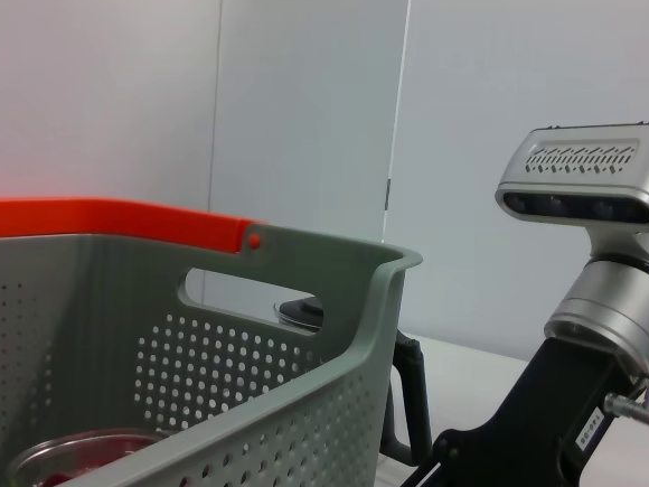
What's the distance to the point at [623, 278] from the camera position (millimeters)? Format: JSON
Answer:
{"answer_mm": 318}
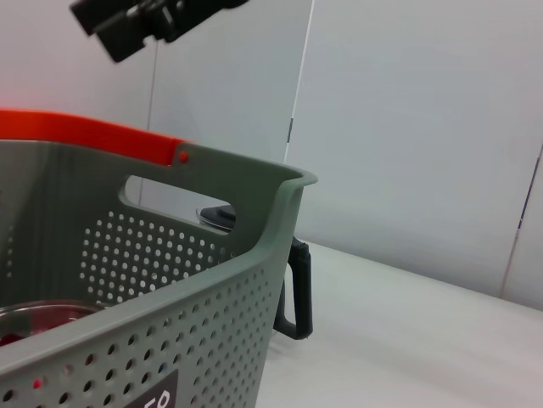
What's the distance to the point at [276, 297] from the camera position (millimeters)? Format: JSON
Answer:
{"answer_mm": 334}
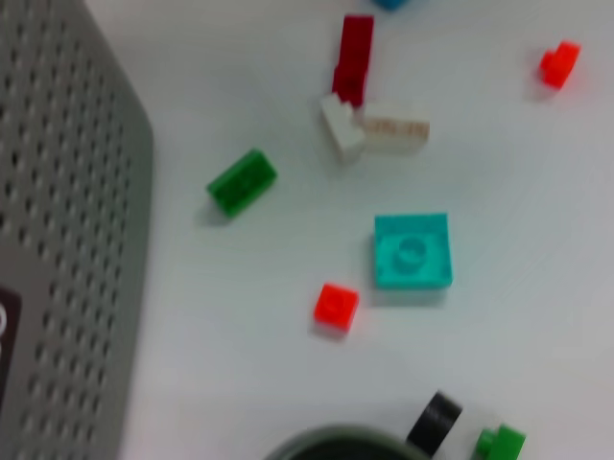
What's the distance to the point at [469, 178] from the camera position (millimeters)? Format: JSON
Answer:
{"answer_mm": 275}
